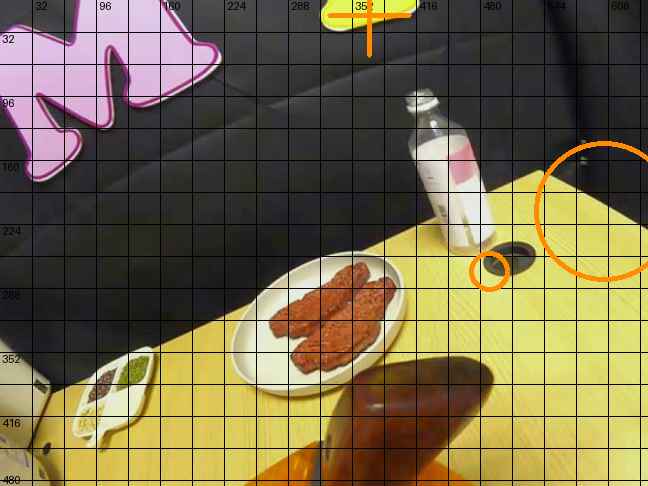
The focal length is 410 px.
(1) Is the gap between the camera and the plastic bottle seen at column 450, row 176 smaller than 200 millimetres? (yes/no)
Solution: No
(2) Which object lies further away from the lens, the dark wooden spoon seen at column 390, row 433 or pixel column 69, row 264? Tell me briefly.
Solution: Probably pixel column 69, row 264.
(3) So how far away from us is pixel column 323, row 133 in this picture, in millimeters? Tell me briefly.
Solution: Somewhere near 556 millimetres.
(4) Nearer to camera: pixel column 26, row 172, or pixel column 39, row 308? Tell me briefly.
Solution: Pixel column 26, row 172 sits closer.
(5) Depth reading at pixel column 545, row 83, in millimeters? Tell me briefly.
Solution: 576 millimetres from the camera.
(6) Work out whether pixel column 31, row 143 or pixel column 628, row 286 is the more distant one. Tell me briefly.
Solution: Probably pixel column 31, row 143.
